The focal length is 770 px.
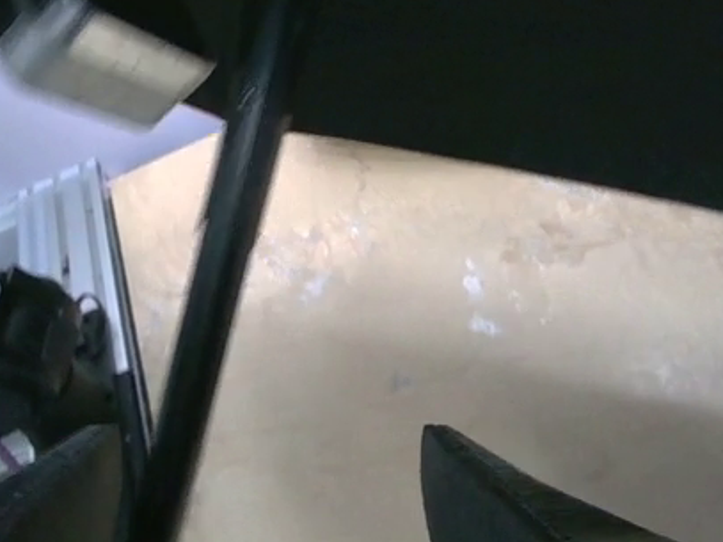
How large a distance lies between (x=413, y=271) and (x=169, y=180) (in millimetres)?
273

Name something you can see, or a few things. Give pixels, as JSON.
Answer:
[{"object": "shaft", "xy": [240, 199]}]

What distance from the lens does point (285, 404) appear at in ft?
1.81

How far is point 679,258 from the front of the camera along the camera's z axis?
0.55 metres

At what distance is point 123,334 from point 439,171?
0.965ft

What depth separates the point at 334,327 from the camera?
0.58 m

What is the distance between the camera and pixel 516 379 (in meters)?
0.52

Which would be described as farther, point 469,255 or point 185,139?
point 185,139

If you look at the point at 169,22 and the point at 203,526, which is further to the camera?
the point at 203,526

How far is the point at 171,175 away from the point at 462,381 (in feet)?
1.18

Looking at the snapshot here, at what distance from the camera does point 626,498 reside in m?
0.47

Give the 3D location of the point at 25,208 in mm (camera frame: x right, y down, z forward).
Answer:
(-338, -62, 741)

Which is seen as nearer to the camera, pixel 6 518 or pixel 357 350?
pixel 6 518

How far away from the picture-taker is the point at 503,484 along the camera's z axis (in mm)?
109

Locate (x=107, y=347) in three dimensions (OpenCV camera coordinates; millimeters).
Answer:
(-209, 63, 617)

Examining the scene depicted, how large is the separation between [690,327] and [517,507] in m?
0.46

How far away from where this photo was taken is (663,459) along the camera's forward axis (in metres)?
0.47

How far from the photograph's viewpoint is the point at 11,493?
0.10m
